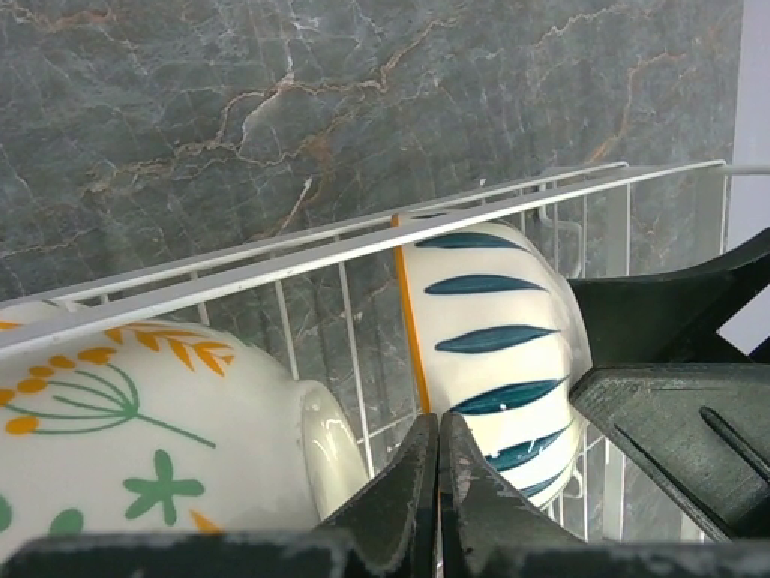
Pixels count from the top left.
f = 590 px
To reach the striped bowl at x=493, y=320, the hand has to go right.
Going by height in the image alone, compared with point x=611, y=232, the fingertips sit lower.
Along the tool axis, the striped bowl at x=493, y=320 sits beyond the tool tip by 2.5 cm.
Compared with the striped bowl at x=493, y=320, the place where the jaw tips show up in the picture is lower.
